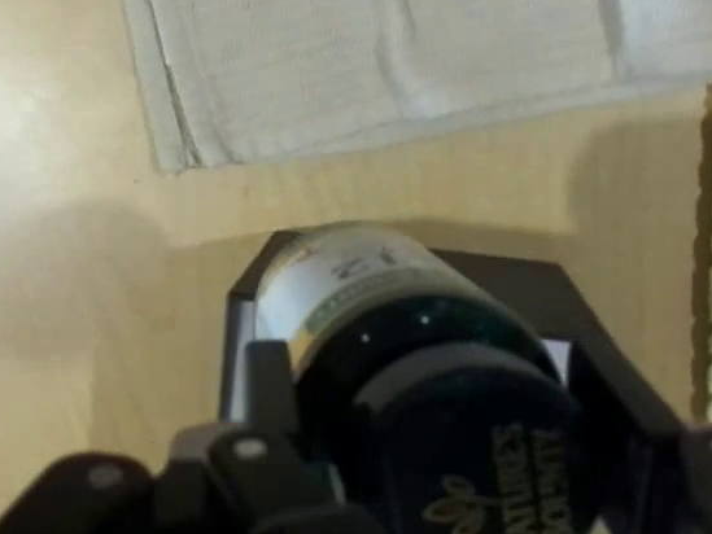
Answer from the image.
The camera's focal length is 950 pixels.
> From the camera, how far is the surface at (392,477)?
Its depth is about 13.9 centimeters.
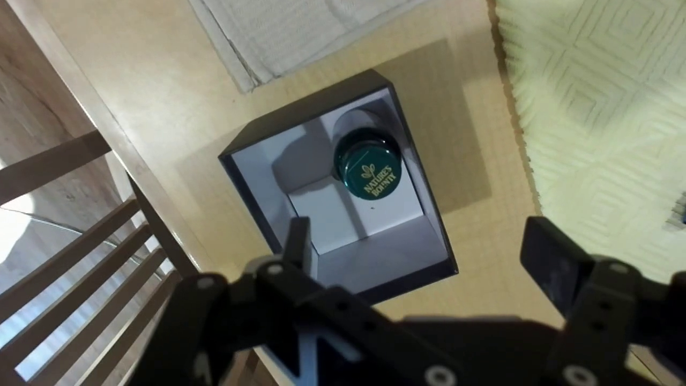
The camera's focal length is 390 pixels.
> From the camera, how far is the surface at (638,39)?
Its depth is about 33.2 centimeters.
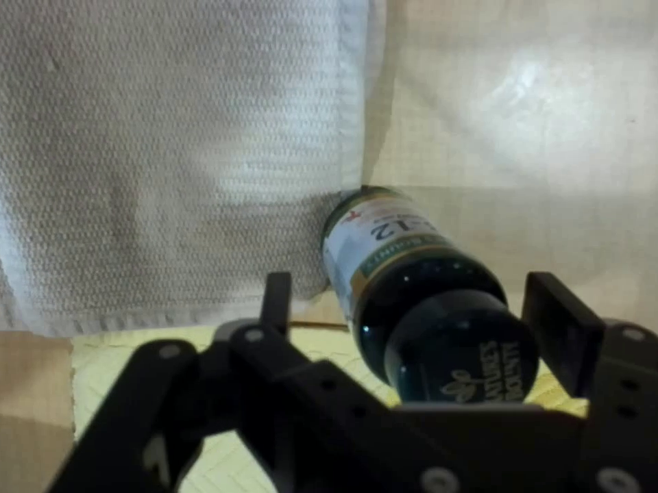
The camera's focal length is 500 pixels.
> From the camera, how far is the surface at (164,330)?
Its depth is about 24.3 centimeters.
